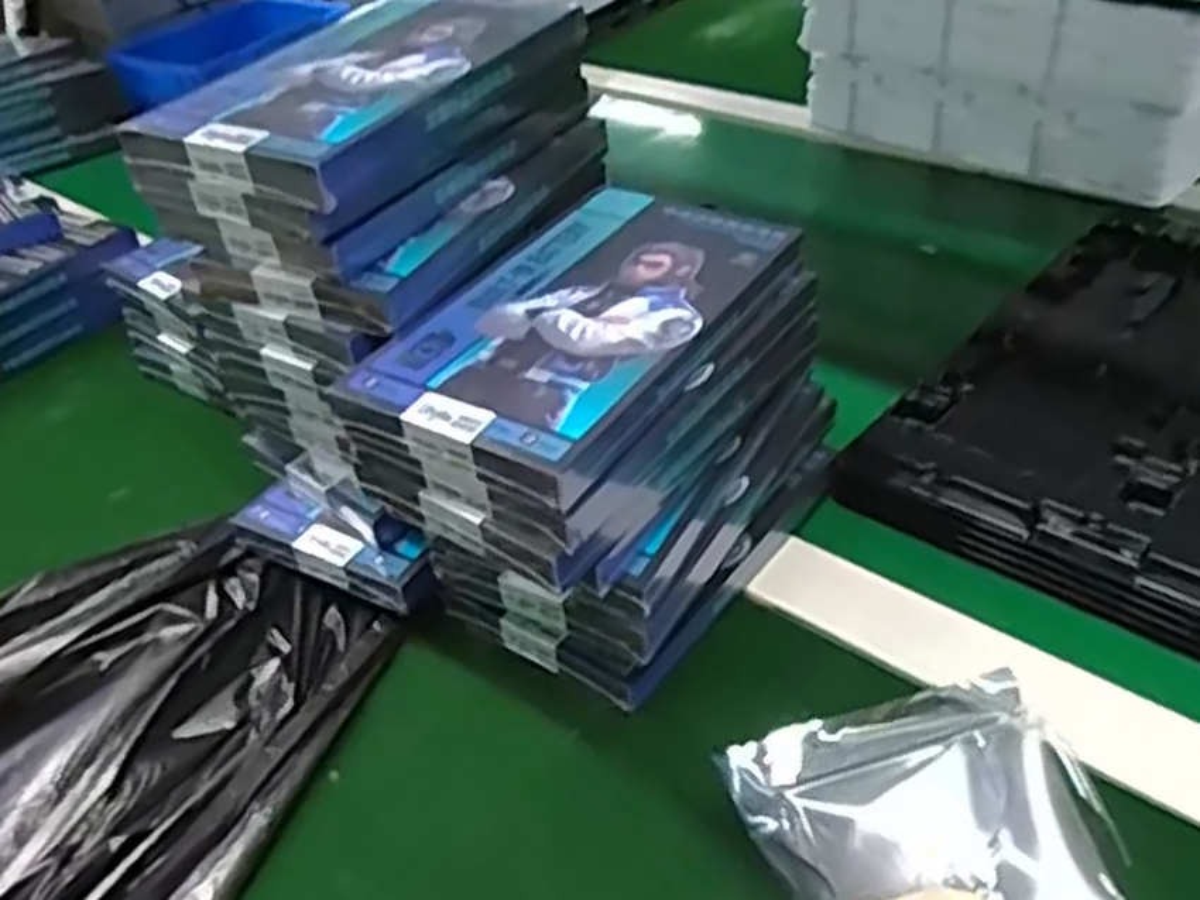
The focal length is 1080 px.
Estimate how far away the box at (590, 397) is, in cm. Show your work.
Endpoints: (408, 477), (763, 221)
Real size ≈ 15.9 cm
Size in the image = √((763 - 408)² + (477 - 221)²) = 438 px
Depth = focal length × real size / size in the image = 1080 × 15.9 / 438 = 39.2 cm
